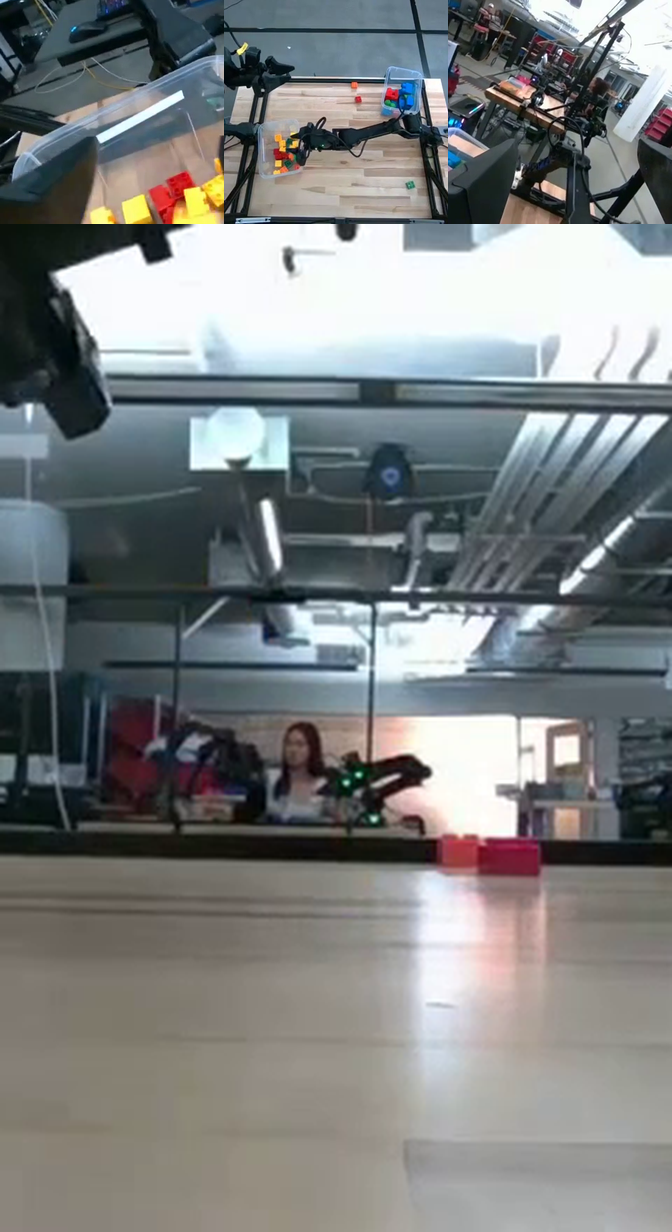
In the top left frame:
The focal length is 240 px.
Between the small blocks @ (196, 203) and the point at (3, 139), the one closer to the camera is the small blocks @ (196, 203).
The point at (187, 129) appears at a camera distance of 38.7 centimeters.
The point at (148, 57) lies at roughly 238.5 centimeters from the camera.
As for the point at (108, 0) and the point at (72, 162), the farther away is the point at (108, 0).
